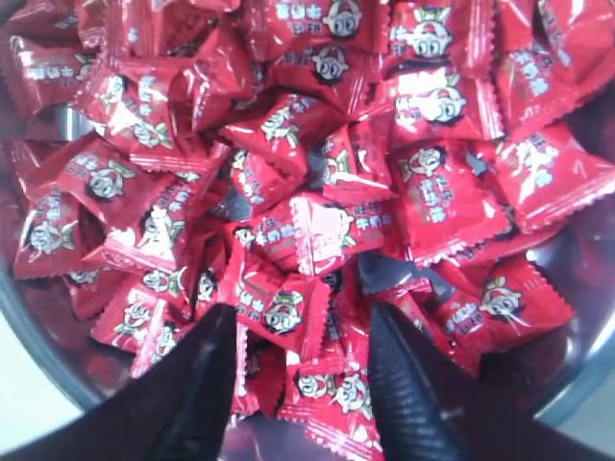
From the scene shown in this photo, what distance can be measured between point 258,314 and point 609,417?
0.390 ft

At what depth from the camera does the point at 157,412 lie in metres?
0.070

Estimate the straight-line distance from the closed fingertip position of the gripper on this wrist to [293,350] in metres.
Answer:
0.044

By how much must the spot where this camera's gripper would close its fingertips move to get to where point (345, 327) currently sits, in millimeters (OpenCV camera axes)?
(14, 8, 41)

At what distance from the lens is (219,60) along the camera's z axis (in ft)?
0.469

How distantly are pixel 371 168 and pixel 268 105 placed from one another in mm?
44

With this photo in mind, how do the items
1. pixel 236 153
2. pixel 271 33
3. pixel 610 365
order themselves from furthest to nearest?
pixel 236 153 > pixel 271 33 > pixel 610 365

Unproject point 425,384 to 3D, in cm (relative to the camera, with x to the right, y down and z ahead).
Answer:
(2.0, 2.9, 7.9)

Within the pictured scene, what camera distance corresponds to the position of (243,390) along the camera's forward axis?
0.543 feet

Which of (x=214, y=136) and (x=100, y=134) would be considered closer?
(x=214, y=136)

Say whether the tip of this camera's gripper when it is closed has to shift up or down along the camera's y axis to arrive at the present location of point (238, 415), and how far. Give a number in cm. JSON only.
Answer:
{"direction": "down", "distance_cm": 4.3}

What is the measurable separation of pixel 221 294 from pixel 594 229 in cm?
12.0

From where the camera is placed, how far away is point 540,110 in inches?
5.33

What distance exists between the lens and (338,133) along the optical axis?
5.80 inches

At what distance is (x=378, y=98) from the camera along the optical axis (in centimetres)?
15.8

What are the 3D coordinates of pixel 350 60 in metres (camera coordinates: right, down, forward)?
(0.015, -0.049, 0.155)

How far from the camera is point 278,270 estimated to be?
0.536 feet

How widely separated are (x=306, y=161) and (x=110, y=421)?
9.4 centimetres

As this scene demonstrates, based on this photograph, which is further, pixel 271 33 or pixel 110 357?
pixel 110 357

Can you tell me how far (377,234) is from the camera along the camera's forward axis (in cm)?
15.3

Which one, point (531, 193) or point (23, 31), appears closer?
point (531, 193)

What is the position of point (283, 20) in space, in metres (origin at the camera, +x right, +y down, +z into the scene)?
(-0.006, -0.056, 0.141)

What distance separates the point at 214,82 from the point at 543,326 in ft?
0.397

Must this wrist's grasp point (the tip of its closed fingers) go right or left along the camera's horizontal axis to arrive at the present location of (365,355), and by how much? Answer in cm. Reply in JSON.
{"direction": "right", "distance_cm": 2.1}

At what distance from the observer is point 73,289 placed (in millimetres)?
186

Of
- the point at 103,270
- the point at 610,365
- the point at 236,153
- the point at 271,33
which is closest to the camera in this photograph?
the point at 610,365

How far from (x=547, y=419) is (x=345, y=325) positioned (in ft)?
0.208
